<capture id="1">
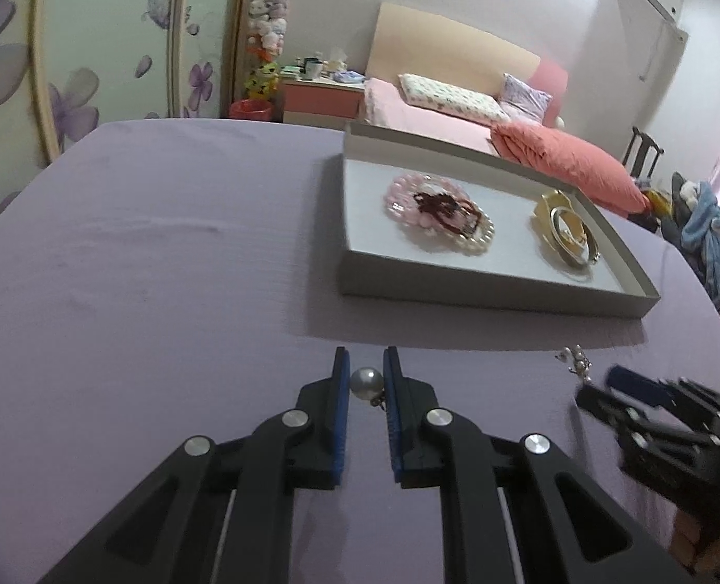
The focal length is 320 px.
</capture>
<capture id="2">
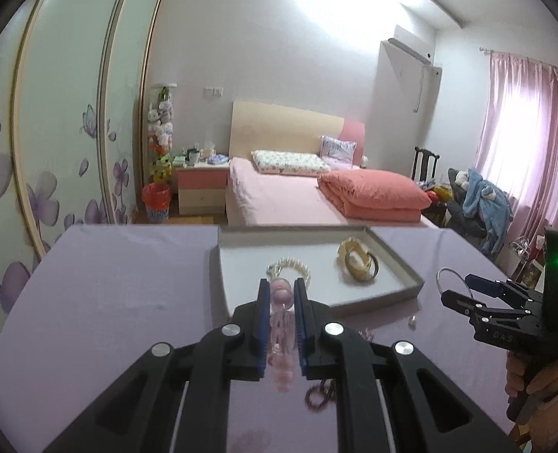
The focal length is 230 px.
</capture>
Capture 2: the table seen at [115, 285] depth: 27.1 cm
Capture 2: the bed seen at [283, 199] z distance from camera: 142.0 cm
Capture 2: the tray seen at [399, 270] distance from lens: 38.6 cm
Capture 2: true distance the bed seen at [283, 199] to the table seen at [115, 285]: 120.8 cm
